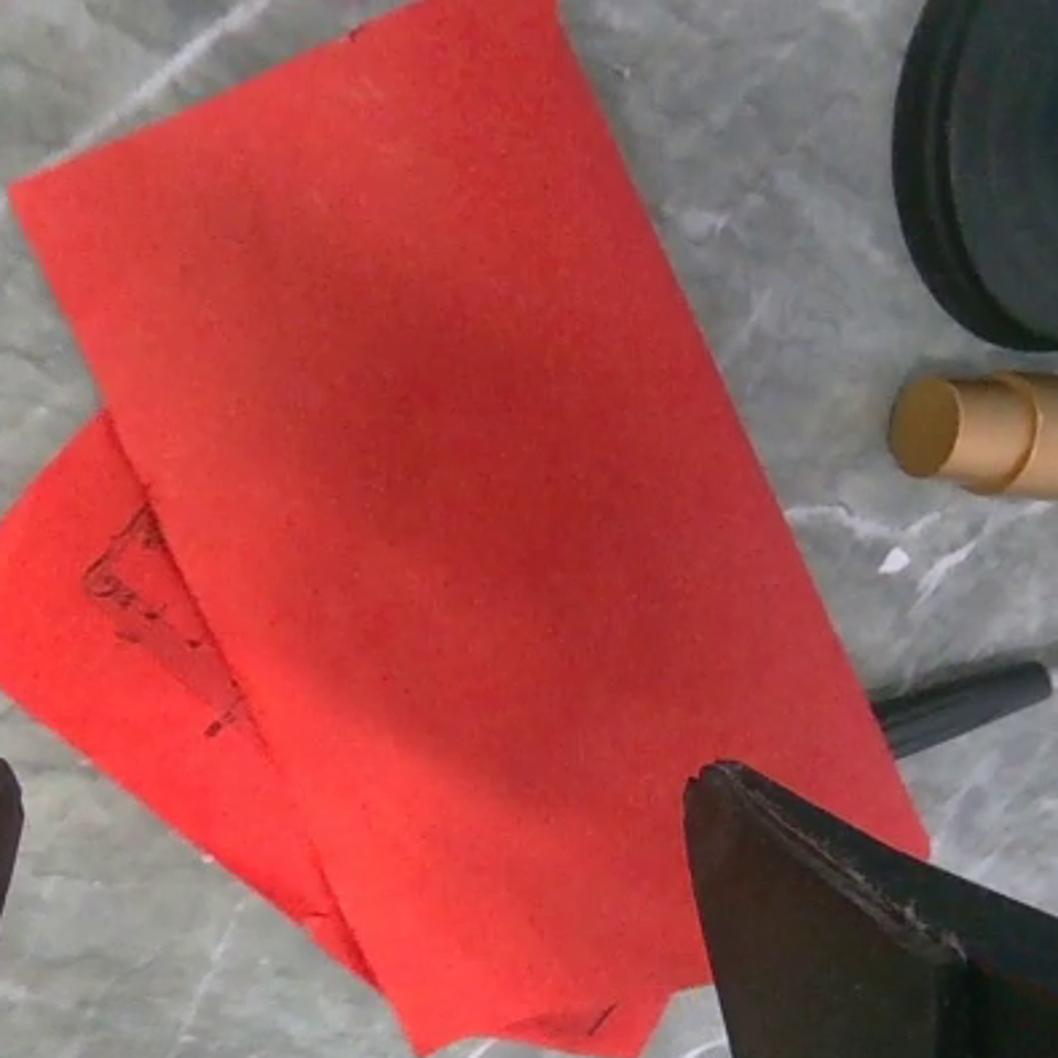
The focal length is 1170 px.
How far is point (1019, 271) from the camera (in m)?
0.277
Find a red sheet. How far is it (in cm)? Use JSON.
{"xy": [392, 590], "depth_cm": 24.8}
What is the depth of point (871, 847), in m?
0.108
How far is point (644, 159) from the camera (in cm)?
25.4
